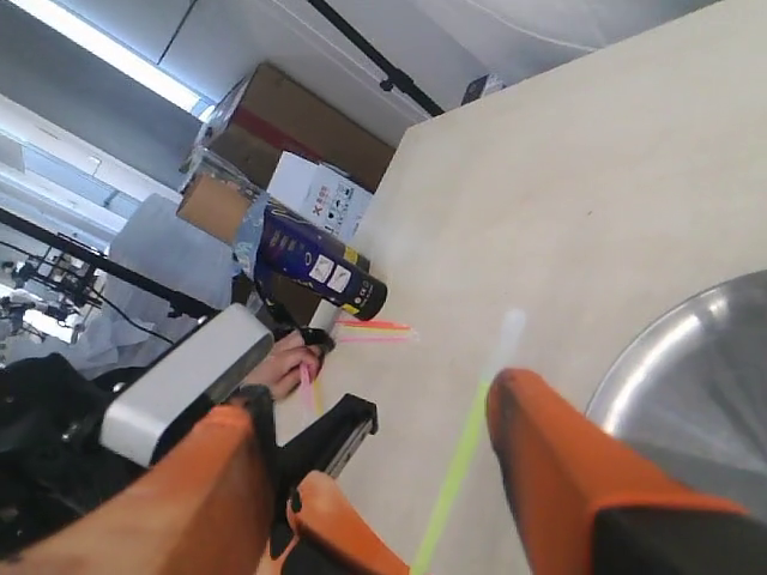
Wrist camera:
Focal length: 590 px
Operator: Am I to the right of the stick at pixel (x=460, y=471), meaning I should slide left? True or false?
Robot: false
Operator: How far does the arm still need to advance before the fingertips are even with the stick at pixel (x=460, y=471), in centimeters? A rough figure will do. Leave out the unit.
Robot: 30
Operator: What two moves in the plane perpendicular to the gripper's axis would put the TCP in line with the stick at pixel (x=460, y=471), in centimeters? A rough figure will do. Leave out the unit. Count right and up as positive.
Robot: (7, -26)
